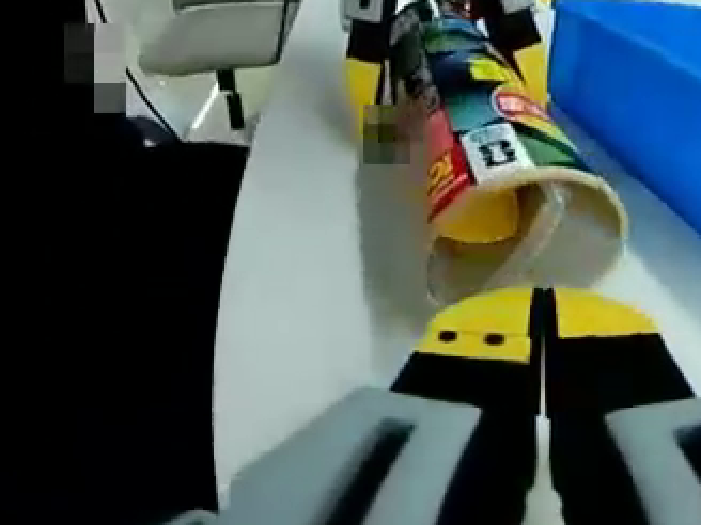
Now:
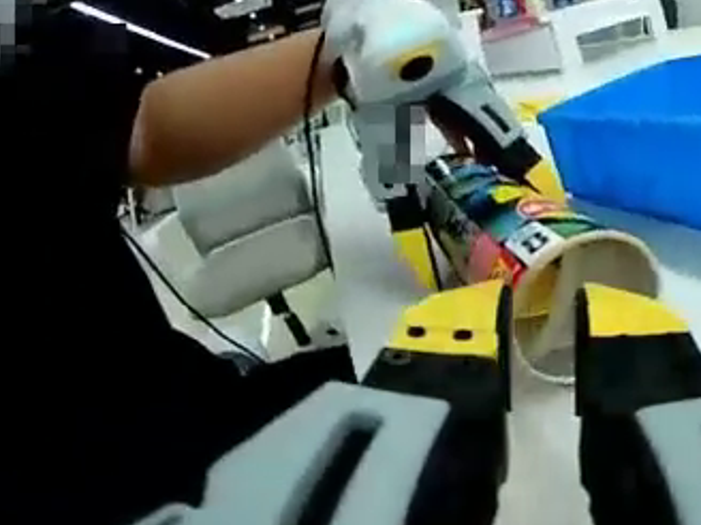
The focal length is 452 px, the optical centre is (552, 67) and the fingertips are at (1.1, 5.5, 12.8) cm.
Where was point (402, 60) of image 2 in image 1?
out of view
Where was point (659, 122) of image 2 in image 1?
[679, 68]
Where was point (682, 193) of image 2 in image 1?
[668, 154]
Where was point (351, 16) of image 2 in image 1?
out of view
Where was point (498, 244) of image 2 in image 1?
[453, 134]
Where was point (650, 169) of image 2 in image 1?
[647, 112]
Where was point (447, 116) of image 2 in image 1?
out of view
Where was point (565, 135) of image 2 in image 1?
[573, 31]
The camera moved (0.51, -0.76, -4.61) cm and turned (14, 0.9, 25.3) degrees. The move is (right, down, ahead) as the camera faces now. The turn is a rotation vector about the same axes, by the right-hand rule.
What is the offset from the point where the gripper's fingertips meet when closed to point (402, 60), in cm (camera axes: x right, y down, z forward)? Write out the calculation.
Match in image 1: out of view, so can't triangulate
Estimated depth ≈ 25.3 cm
Right of the camera ≈ -8.7 cm
Down from the camera ≈ -0.4 cm
Offset = (right, down, depth) − fingertips = (-8.7, -0.4, 25.3) − (1.1, 5.5, 12.8) = (-9.8, -5.9, 12.5) cm
Between the fingers? no
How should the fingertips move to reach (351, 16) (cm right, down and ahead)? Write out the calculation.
Match in image 1: out of view, so can't triangulate
Estimated depth ≈ 25.7 cm
Right of the camera ≈ -12.4 cm
Down from the camera ≈ -3.1 cm
Offset = (right, down, depth) − fingertips = (-12.4, -3.1, 25.7) − (1.1, 5.5, 12.8) = (-13.5, -8.6, 12.9) cm
Between the fingers? no
